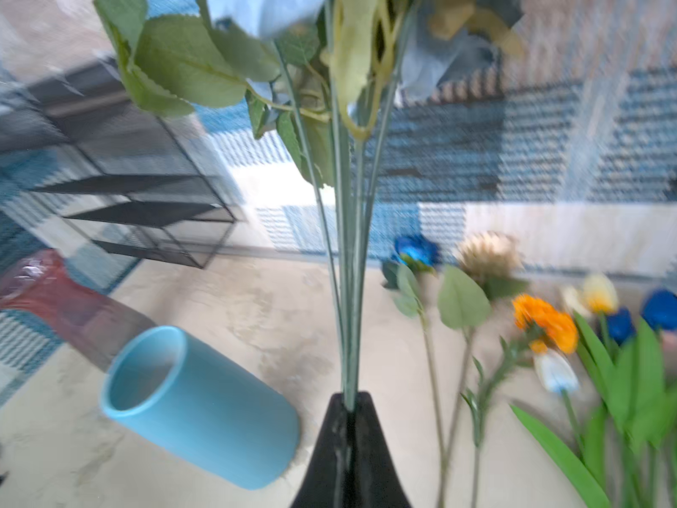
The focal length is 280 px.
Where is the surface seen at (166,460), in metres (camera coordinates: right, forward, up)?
(-0.238, 0.412, -0.269)

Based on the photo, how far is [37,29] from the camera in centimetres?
47.3

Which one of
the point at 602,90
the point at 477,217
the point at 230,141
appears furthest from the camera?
the point at 230,141

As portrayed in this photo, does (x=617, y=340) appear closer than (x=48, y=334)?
Yes

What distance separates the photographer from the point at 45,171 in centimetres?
66.6

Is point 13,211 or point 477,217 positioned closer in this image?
point 477,217

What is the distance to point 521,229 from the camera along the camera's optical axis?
0.41 meters

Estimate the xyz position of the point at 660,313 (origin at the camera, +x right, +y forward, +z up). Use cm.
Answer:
(33.4, 28.3, -5.8)

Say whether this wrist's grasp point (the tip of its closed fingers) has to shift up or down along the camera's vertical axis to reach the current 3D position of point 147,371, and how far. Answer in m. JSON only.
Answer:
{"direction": "down", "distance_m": 0.048}

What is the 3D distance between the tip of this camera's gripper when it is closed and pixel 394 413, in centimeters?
30.7

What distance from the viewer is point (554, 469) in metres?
0.28

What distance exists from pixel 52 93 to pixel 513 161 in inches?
29.58

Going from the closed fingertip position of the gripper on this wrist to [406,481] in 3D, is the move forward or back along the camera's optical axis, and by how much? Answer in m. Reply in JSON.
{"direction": "forward", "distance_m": 0.217}

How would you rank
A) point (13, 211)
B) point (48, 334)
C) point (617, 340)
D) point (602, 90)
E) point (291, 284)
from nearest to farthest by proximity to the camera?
point (602, 90)
point (617, 340)
point (291, 284)
point (13, 211)
point (48, 334)

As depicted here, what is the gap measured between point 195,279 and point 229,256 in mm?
86

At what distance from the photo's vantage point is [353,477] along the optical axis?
6.8 cm

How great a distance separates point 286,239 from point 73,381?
47.4 cm

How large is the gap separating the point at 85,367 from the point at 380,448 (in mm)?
741

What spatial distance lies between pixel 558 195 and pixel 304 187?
1.261ft

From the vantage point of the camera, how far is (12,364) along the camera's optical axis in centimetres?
64.3

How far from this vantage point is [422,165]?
1.330 ft

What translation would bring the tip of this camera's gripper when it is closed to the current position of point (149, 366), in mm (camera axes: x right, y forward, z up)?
(-172, 171, -45)

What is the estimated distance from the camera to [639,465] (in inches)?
10.03

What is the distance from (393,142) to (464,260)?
21.3cm

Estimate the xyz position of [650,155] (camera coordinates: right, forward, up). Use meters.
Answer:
(0.338, 0.294, 0.100)

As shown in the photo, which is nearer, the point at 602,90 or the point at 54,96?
the point at 602,90

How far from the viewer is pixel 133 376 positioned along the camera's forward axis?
256 millimetres
